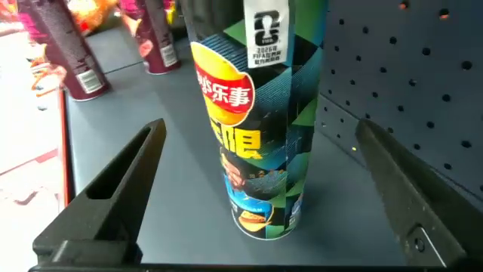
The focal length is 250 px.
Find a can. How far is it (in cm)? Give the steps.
Position in the image: (44, 15)
Endpoints: (45, 55), (81, 35)
Apparent span = sqrt((81 - 45)^2 + (55 - 35)^2) = 41 px
Actual span ≈ 5.6 cm
Distance = focal length * actual span / apparent span = 250 * 5.6 / 41 = 34.1 cm
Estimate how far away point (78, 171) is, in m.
0.296
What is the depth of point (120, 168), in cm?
9.1
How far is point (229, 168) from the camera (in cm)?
16.7
